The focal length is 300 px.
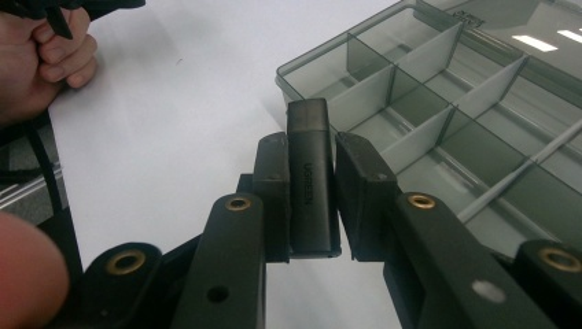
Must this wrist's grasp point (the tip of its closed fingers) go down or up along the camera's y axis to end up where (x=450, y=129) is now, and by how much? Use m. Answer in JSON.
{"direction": "up", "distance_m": 0.030}

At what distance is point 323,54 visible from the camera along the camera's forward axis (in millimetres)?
221

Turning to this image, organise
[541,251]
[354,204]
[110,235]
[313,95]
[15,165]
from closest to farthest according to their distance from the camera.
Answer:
[541,251] < [354,204] < [110,235] < [313,95] < [15,165]

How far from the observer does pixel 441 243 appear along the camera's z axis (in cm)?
6.1

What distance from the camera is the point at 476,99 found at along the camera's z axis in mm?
186

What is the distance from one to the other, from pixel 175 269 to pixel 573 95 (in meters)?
0.226

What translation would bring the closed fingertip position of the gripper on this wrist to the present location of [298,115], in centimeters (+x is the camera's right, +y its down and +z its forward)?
(-0.5, -2.8, 0.9)

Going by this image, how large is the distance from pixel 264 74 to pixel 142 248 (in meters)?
0.228

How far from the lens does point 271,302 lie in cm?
16.9

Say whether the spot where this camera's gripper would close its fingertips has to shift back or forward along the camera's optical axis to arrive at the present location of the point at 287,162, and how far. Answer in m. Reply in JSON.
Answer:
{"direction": "back", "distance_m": 0.020}

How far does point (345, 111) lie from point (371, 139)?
3.2 cm

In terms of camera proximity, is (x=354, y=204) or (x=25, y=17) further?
(x=25, y=17)

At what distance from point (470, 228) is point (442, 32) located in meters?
0.148

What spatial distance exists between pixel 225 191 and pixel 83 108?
0.184 metres

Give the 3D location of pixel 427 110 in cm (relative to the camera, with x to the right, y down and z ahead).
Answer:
(8.9, -3.6, 19.2)

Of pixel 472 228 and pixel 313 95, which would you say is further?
pixel 313 95

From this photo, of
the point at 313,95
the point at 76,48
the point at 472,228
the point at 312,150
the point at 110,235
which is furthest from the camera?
the point at 76,48

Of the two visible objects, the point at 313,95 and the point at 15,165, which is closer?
the point at 313,95

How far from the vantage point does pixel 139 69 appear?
0.303 m

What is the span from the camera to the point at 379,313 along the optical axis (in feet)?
0.519

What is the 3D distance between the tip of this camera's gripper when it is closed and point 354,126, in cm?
12.4

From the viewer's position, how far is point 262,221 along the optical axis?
7.1 centimetres

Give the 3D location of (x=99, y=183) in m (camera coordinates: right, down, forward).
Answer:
(-0.149, 0.014, 0.233)

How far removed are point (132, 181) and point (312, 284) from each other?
0.156 meters

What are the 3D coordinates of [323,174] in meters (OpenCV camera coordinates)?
(0.012, 0.003, 0.104)

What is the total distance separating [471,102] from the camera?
0.184m

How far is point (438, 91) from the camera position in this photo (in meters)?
0.230
